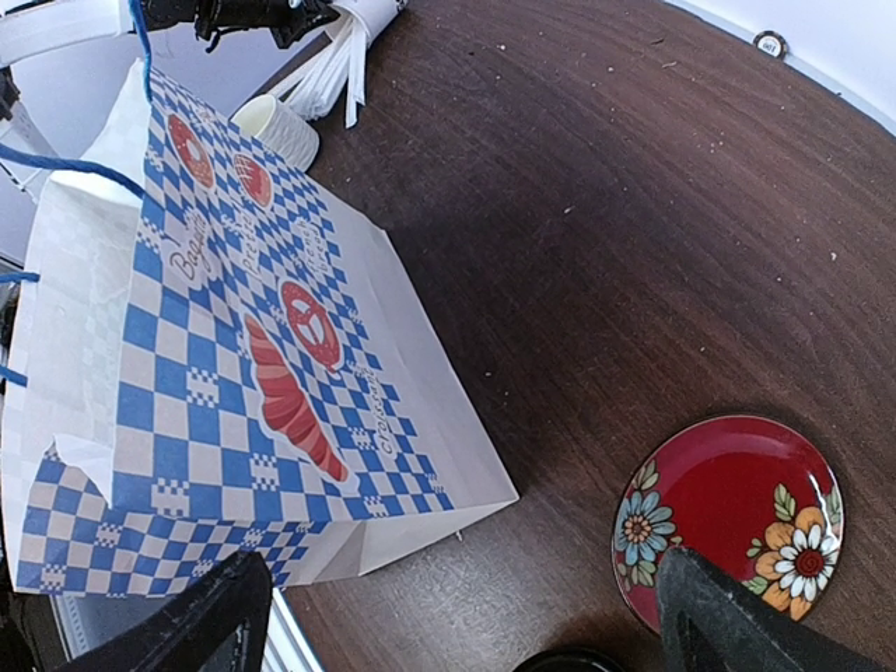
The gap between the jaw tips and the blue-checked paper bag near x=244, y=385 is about 98 mm.
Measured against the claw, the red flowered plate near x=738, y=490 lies right.
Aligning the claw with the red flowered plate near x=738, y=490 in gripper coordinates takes 183 mm to the right and 112 mm down.
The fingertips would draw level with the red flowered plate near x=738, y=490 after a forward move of 135 mm.
